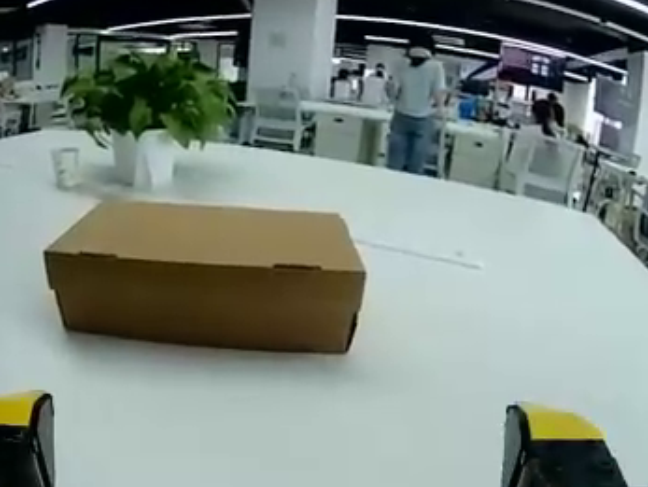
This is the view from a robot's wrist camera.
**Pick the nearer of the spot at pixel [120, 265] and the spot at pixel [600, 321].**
spot at pixel [120, 265]

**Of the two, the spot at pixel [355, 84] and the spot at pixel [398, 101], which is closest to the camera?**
spot at pixel [398, 101]

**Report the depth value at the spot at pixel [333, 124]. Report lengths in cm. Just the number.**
335.0

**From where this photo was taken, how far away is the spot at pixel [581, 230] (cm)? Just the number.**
85.7

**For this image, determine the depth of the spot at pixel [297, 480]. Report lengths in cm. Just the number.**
23.7

